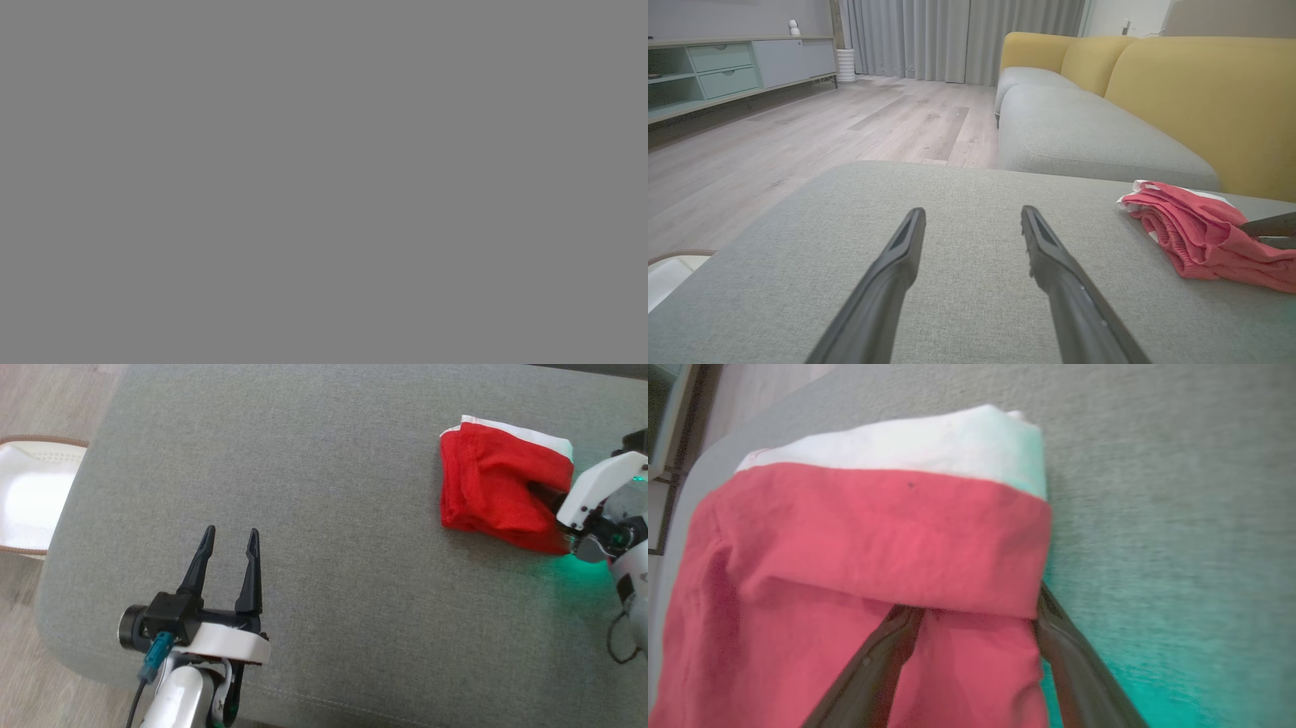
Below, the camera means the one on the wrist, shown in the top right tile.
<question>Estimate depth: the garment @ (1195,227). Use centimeters. Number only.</question>
<answer>23.7</answer>
<question>Any idea how far point (967,37) is from the yellow-backed sofa @ (1195,91)? Use centimeters. Number only.</question>
<answer>313.8</answer>
<question>How far is the low cabinet @ (724,71) from where the picture was taken? Use centimeters. Number only.</question>
<answer>145.2</answer>
<question>Order point (989,22) and the yellow-backed sofa @ (1195,91) by distance to the camera: which is closest?</question>
<answer>yellow-backed sofa @ (1195,91)</answer>
<question>Camera-to-point (849,138) range? Use centimeters. Number only.</question>
<answer>147.3</answer>
